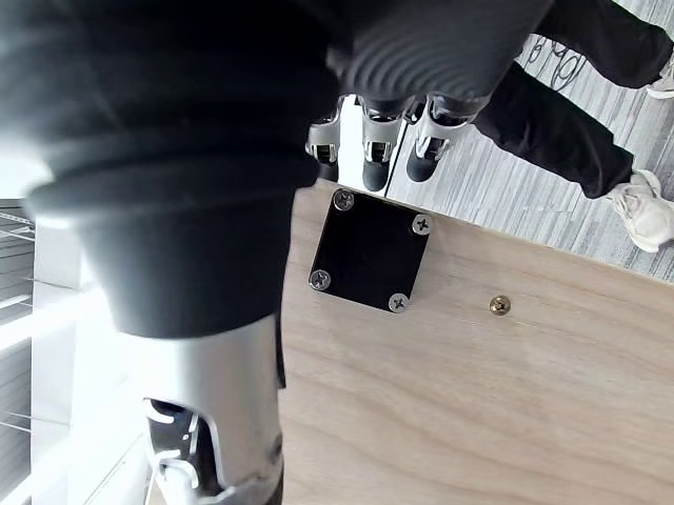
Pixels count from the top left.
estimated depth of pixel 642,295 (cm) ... 17.6
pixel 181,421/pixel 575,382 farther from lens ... pixel 575,382
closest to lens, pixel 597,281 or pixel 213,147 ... pixel 213,147
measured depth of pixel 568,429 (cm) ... 18.1
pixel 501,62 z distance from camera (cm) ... 7.7
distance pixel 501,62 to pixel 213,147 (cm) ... 7.3
